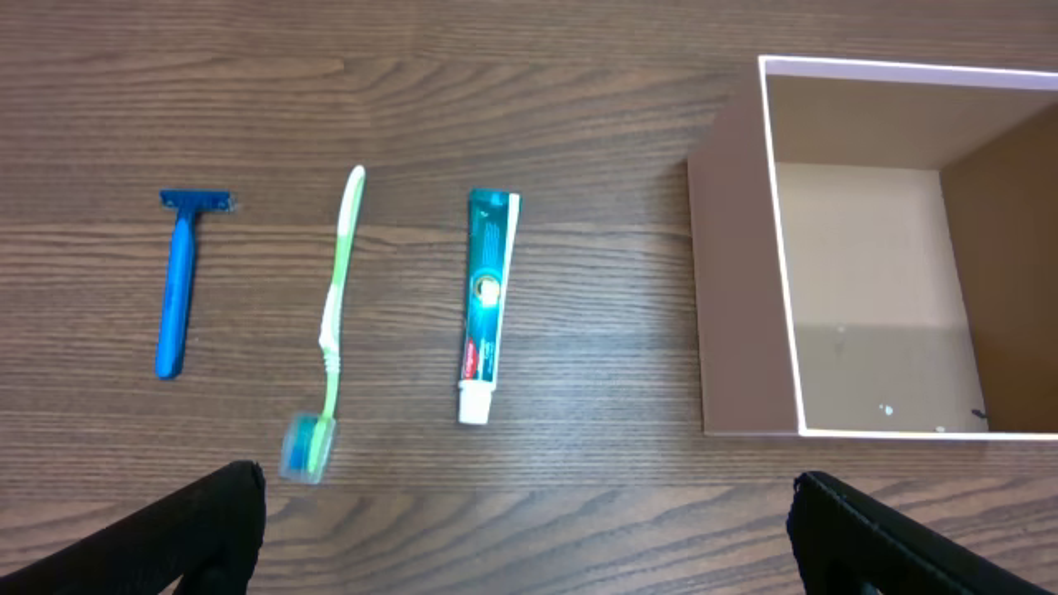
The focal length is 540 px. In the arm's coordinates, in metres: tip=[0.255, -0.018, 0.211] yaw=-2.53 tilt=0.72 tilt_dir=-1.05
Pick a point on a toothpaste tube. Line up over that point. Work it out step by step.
Toothpaste tube: pixel (488, 304)
Going straight down, the gripper lands at: (495, 457)
Gap right in the image ≈ -0.007 m
Gap up in the image ≈ 0.086 m
Image right, in the arm's axes = (cos(yaw), sin(yaw)) = (cos(-2.53), sin(-2.53)) = (-0.819, -0.574)
Image up, in the arm's axes = (-sin(yaw), cos(yaw)) = (0.574, -0.819)
Move = gap right × image right + gap up × image up = -0.007 × (-0.819, -0.574) + 0.086 × (0.574, -0.819) = (0.055, -0.066) m
New position = tip + move = (0.255, -0.018) + (0.055, -0.066) = (0.310, -0.084) m
Distance to move = √(0.055² + (-0.066)²) = 0.086 m
Lined up to begin with (within 0.02 m)? 0.086 ≥ 0.02, so no
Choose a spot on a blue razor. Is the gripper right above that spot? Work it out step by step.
Blue razor: pixel (176, 283)
Going straight down, the gripper lands at: (495, 457)
Gap right in the image ≈ -0.187 m
Gap up in the image ≈ 0.093 m
Image right, in the arm's axes = (cos(yaw), sin(yaw)) = (cos(-2.53), sin(-2.53)) = (-0.819, -0.574)
Image up, in the arm's axes = (-sin(yaw), cos(yaw)) = (0.574, -0.819)
Move = gap right × image right + gap up × image up = -0.187 × (-0.819, -0.574) + 0.093 × (0.574, -0.819) = (0.207, 0.031) m
New position = tip + move = (0.255, -0.018) + (0.207, 0.031) = (0.462, 0.013) m
Distance to move = √(0.207² + 0.031²) = 0.209 m
Lined up (within 0.02 m)? 0.209 ≥ 0.02, so no
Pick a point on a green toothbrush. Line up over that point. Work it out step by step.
Green toothbrush: pixel (336, 314)
Going straight down, the gripper lands at: (495, 457)
Gap right in the image ≈ -0.096 m
Gap up in the image ≈ 0.079 m
Image right, in the arm's axes = (cos(yaw), sin(yaw)) = (cos(-2.53), sin(-2.53)) = (-0.819, -0.574)
Image up, in the arm's axes = (-sin(yaw), cos(yaw)) = (0.574, -0.819)
Move = gap right × image right + gap up × image up = -0.096 × (-0.819, -0.574) + 0.079 × (0.574, -0.819) = (0.124, -0.010) m
New position = tip + move = (0.255, -0.018) + (0.124, -0.010) = (0.379, -0.028) m
Distance to move = √(0.124² + (-0.010)²) = 0.124 m
Lined up to begin with (within 0.02 m)? 0.124 ≥ 0.02, so no
